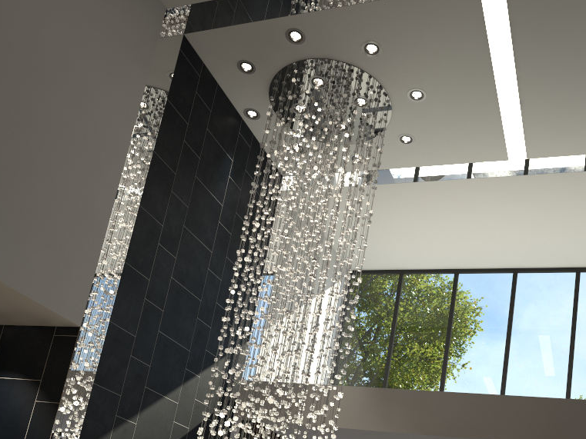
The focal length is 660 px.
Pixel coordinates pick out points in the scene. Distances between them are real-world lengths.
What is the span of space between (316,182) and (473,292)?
159 inches

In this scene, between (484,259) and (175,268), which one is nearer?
(175,268)

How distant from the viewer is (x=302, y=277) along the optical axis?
6.43 metres

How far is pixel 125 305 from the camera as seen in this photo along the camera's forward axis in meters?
5.94

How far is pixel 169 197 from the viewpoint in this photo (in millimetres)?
6681

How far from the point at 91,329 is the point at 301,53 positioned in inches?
132

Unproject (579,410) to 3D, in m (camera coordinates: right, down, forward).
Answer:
(2.86, 1.83, 6.26)

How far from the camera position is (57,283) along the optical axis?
525 centimetres

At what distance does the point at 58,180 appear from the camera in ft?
17.8

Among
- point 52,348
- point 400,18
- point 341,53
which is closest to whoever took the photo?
point 52,348

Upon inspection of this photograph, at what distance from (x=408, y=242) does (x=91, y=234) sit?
527cm

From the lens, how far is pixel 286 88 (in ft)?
24.6

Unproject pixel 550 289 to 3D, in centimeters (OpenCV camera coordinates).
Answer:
(369, 96, 944)

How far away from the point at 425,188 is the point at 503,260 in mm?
2030

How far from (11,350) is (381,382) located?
5.67 meters

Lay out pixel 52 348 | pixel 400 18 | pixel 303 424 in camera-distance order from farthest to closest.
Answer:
pixel 303 424 → pixel 400 18 → pixel 52 348

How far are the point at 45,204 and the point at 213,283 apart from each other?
92.8 inches

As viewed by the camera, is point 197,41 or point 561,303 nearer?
point 197,41

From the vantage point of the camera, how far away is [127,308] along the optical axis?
595cm

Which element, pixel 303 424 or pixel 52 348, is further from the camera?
pixel 303 424

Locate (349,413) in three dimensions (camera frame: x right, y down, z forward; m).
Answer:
(0.63, 2.13, 7.20)

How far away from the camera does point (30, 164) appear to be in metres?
5.18

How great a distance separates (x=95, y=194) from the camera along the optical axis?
5754 millimetres
